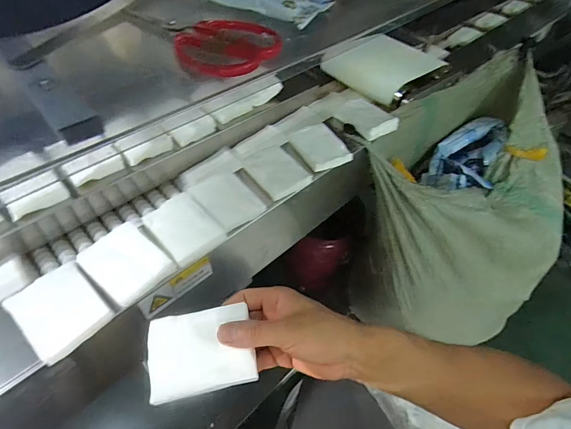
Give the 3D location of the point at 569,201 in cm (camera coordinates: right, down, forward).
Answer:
(125.2, -5.7, 152.7)

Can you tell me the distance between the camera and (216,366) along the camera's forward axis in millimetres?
329

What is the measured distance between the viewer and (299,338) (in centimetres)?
32.7

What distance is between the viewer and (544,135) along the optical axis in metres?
0.891

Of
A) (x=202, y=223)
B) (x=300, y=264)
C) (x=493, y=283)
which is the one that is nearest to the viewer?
(x=202, y=223)

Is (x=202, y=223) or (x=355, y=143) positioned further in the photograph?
(x=355, y=143)

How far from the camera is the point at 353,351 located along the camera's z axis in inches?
12.83

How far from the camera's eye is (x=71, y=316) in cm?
37.8

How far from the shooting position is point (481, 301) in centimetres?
86.8

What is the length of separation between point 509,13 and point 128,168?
1199mm

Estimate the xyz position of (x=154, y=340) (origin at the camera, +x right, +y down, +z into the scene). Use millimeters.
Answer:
(-128, 123, 338)

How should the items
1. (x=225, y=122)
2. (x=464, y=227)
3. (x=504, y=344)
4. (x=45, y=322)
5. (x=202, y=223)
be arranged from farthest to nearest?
(x=504, y=344), (x=464, y=227), (x=225, y=122), (x=202, y=223), (x=45, y=322)

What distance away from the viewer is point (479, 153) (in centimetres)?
94.6

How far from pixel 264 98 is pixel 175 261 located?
0.380 meters

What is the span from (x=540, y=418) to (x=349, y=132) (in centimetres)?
45.9

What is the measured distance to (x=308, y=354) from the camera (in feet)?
1.071

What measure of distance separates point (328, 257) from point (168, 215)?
0.818 metres

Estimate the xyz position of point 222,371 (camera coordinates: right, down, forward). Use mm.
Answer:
(-59, 148, 328)

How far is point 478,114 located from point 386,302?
1.904 feet

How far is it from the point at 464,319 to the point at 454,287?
12.9 centimetres

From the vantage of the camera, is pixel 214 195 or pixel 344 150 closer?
pixel 214 195

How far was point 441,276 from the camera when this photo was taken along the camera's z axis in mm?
819

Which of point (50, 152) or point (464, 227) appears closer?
point (50, 152)
